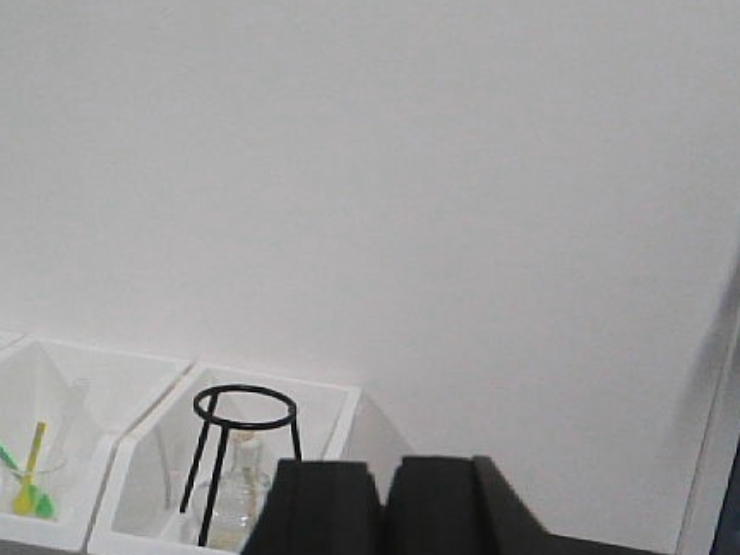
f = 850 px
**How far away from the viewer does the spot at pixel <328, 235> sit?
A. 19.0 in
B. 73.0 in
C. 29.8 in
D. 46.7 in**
C

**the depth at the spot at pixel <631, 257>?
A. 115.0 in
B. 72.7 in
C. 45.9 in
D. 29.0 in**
D

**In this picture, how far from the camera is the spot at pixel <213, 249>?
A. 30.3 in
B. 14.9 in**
A

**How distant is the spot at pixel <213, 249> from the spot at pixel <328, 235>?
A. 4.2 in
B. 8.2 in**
A

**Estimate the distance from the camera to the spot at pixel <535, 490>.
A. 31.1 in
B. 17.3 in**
A

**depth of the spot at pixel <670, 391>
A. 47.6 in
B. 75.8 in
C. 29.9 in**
C

